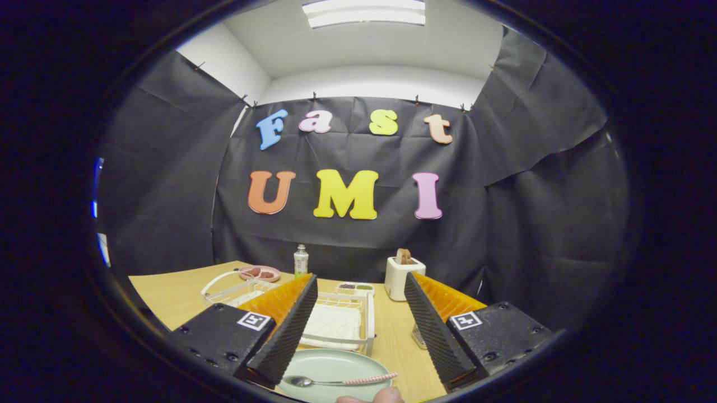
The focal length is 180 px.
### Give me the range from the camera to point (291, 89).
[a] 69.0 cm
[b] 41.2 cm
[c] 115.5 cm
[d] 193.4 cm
[c] 115.5 cm

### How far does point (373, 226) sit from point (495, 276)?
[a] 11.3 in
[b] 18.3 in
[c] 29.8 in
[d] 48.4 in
[c] 29.8 in

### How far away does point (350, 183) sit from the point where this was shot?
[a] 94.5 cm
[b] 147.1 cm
[a] 94.5 cm

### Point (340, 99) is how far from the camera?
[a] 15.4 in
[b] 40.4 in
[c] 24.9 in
[b] 40.4 in

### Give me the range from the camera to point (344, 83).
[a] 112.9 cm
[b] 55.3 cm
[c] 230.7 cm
[a] 112.9 cm

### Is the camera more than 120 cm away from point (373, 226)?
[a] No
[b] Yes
[a] No

